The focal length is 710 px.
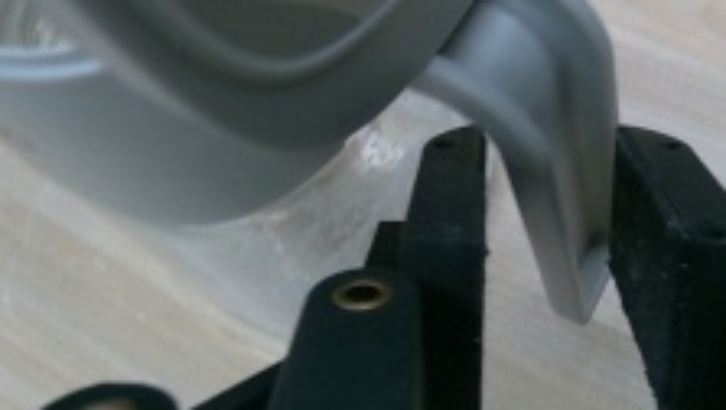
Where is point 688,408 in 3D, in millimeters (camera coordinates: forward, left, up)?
(75, -36, -23)

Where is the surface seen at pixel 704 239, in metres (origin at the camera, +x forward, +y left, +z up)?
(0.069, -0.035, -0.004)

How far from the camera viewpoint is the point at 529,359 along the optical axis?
154mm

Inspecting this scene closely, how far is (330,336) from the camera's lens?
0.067 meters

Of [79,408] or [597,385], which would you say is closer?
[79,408]

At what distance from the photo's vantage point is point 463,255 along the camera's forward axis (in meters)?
0.075

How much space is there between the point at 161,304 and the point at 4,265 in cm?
4.9

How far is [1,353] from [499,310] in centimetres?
12.2

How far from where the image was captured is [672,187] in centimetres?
8.0

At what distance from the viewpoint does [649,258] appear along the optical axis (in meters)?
0.079

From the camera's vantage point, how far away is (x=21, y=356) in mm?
192

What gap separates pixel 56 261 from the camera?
0.203 metres

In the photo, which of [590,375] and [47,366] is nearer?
[590,375]

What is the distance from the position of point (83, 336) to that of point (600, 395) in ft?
0.407

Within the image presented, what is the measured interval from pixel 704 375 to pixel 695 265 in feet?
0.043

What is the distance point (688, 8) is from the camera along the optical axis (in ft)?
0.607

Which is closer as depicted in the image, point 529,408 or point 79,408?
point 79,408
